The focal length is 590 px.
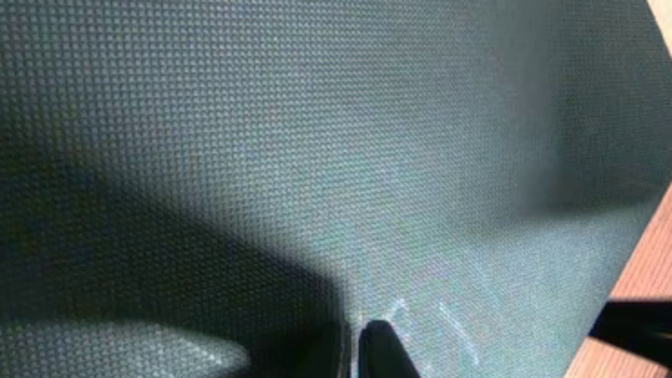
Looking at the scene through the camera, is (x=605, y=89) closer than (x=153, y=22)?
No

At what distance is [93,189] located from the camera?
7.2 cm

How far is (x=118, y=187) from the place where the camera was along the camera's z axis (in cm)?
7.3

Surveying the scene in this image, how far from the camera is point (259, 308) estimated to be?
8.7 centimetres

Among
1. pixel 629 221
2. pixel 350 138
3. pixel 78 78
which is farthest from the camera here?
pixel 629 221

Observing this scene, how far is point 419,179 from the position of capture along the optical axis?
0.10 metres

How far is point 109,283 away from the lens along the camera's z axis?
0.07 metres

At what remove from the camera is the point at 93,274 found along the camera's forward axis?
73mm

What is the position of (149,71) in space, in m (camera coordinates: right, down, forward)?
(-0.023, -0.015, 0.073)

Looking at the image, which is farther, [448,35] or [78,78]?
[448,35]

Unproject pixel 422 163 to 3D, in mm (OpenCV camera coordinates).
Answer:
(15, -4, 101)

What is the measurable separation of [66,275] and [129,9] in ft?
0.11

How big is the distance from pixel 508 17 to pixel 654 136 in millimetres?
60

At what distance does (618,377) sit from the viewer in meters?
0.32

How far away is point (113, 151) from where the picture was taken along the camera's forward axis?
2.84 inches

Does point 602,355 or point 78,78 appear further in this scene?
point 602,355

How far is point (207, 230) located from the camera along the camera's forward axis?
0.08 metres

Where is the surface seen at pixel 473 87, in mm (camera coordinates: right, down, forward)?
(25, -18, 104)

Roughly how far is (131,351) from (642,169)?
0.12 m

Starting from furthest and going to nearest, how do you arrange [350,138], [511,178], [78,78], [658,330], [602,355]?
[602,355], [658,330], [511,178], [350,138], [78,78]

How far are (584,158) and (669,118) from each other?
3.3 centimetres

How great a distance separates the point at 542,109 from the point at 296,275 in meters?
0.06

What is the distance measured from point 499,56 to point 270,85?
47 millimetres
